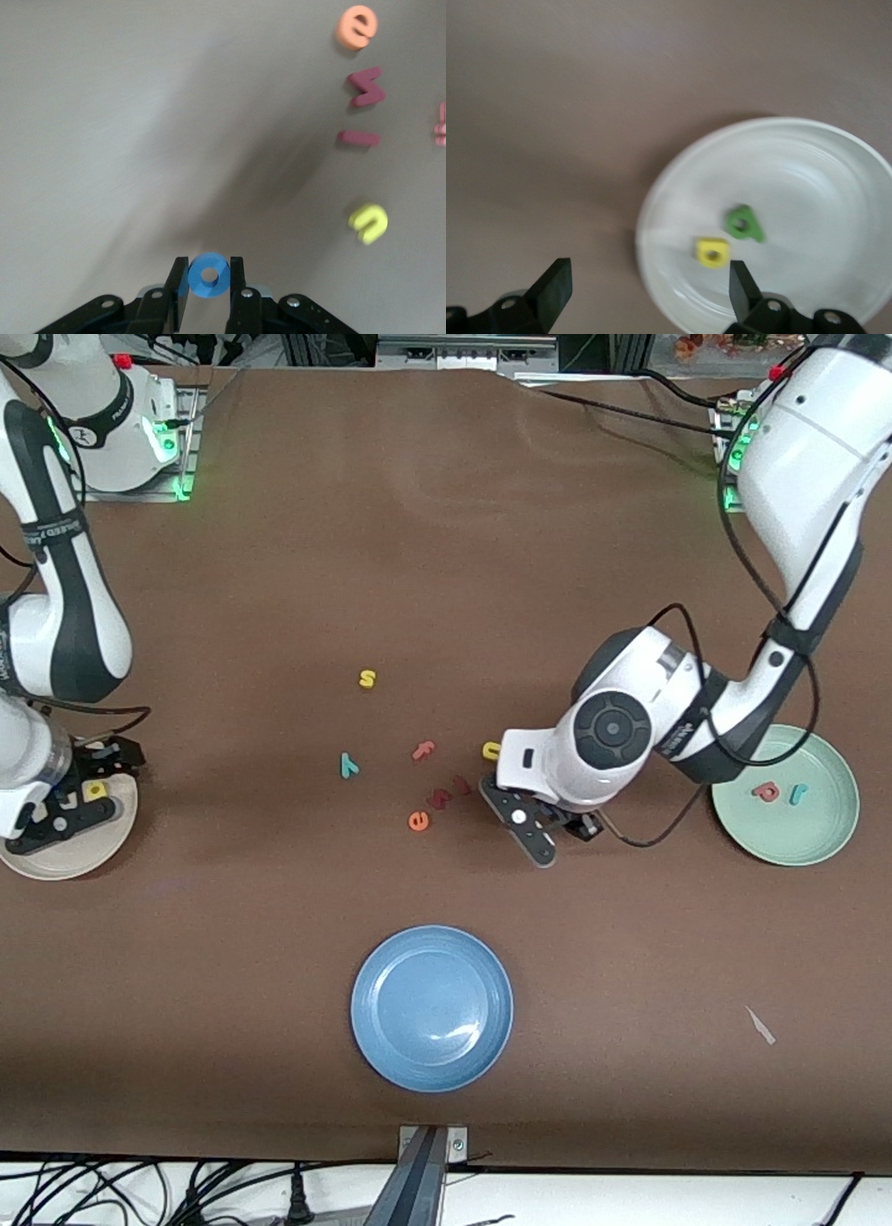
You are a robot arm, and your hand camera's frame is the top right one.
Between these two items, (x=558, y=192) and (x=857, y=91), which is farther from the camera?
(x=558, y=192)

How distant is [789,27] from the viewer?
0.185 metres

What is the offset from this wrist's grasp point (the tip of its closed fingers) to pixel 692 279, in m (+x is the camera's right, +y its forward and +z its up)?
(0.030, 0.067, -0.035)

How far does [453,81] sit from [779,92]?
246 millimetres

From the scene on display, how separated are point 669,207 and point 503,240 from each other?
155 millimetres

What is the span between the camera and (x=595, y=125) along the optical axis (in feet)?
0.683

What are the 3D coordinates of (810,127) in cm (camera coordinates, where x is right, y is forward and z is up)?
(9.5, 18.1, 2.7)

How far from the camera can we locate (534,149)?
215 mm

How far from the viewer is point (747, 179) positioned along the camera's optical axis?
0.685ft

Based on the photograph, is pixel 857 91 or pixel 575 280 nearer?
pixel 857 91

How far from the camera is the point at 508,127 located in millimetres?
212

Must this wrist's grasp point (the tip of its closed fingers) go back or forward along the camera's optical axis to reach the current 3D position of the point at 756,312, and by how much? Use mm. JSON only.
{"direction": "back", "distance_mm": 63}

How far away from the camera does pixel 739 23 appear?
186mm

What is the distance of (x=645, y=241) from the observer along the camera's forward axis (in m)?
0.207

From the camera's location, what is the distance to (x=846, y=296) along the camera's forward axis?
22.0 centimetres

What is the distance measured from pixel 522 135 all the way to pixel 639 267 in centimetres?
14.8

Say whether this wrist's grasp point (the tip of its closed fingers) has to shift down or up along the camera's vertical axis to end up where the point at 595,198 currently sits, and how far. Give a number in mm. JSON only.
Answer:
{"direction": "up", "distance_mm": 34}

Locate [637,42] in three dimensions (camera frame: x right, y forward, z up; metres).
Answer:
(-0.024, 0.192, 0.090)

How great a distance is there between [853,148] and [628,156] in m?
0.162

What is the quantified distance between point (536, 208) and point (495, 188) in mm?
38

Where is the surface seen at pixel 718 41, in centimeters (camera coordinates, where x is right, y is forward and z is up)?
(3.4, 18.9, 8.9)

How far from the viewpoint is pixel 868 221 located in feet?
0.674

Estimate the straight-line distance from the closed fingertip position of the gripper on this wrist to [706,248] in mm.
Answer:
69

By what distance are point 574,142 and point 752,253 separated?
0.564 ft

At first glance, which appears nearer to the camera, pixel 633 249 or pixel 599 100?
pixel 599 100
